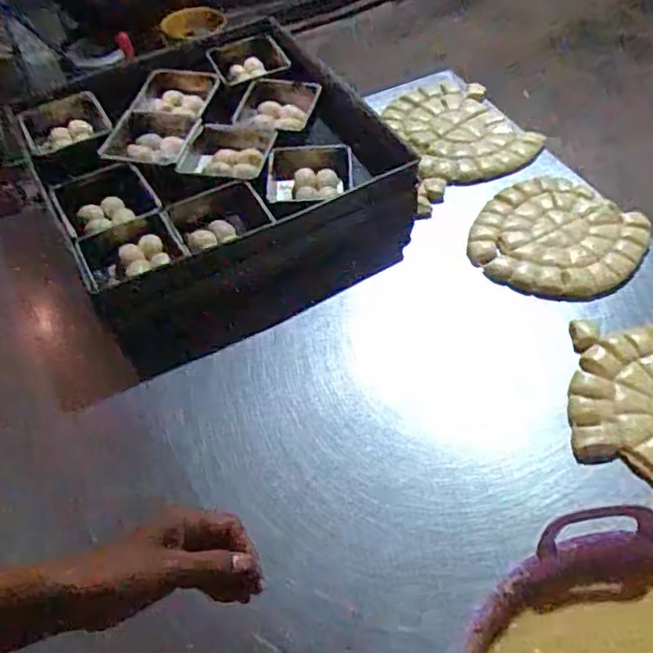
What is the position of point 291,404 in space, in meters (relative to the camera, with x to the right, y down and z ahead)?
(-0.040, 0.089, 0.705)

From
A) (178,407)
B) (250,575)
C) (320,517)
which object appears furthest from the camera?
(178,407)

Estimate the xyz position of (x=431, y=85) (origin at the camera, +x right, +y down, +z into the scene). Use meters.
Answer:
(0.177, -0.407, 1.038)

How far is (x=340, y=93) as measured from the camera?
3.155 ft

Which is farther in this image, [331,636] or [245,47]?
[245,47]

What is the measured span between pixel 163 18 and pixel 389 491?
1.893 m

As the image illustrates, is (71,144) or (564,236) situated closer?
(564,236)

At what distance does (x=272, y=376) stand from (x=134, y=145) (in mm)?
418

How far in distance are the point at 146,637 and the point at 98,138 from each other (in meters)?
0.668

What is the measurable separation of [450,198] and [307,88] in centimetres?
27.4

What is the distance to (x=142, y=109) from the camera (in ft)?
3.074

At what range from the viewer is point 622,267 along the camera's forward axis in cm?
78.5

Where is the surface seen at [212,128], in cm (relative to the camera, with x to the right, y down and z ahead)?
(-16.6, -28.8, 90.1)

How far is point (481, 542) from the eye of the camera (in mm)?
606

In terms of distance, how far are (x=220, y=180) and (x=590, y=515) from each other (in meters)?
0.603

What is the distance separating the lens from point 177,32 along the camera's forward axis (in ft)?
6.708

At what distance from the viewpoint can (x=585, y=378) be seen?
688 mm

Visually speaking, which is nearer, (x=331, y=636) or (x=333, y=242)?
(x=331, y=636)

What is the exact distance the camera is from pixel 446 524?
620 mm

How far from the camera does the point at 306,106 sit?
933 millimetres

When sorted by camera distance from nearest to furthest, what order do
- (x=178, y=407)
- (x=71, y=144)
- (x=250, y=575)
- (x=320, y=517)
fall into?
(x=250, y=575)
(x=320, y=517)
(x=178, y=407)
(x=71, y=144)

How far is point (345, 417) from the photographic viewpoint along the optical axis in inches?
27.51

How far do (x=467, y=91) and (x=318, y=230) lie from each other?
0.444 metres
